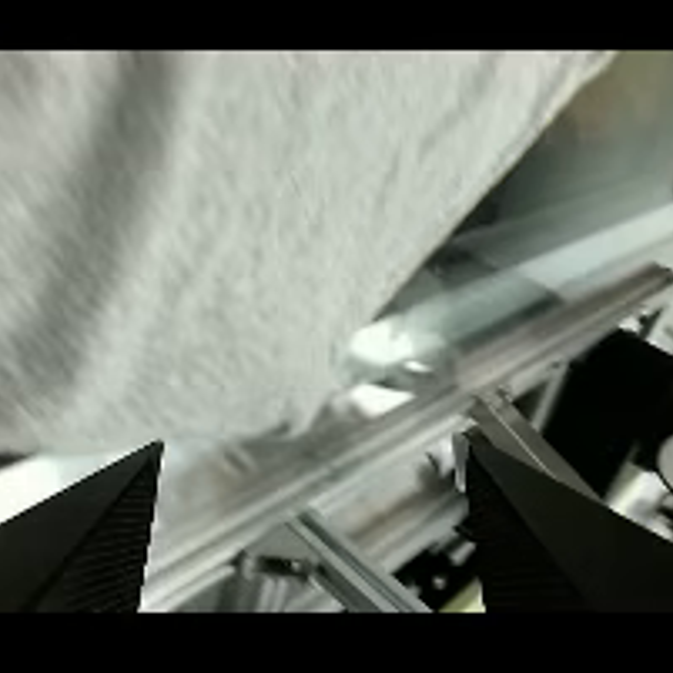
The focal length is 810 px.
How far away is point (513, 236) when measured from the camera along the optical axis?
1.655 ft

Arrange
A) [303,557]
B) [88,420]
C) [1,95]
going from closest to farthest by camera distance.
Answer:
1. [1,95]
2. [88,420]
3. [303,557]

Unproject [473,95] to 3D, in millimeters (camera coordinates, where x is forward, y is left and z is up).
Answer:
(375, -63, 111)

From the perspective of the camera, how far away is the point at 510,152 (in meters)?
0.426

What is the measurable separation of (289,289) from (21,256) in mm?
130

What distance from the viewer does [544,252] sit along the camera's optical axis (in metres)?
0.529

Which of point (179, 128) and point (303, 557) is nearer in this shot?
point (179, 128)

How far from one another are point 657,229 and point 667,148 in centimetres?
7.9

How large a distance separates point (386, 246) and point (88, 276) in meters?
0.163

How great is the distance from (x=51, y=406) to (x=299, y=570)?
6.93 inches

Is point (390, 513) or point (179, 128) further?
point (390, 513)

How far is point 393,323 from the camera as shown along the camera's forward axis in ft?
1.390

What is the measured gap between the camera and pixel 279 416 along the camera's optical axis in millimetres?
392

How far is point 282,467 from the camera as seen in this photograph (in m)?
0.426

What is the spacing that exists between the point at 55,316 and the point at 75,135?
0.062m

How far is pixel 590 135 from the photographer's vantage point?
50.5 centimetres

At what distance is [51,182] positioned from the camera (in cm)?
23.6

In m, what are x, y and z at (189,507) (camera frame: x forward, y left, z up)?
(0.376, 0.069, -0.081)

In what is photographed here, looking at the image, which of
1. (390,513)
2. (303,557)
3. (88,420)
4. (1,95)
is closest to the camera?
(1,95)

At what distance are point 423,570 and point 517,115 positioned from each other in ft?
1.351

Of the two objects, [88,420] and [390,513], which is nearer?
[88,420]

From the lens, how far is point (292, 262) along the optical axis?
1.118ft

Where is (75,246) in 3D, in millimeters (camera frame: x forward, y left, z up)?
(255, 84, 29)
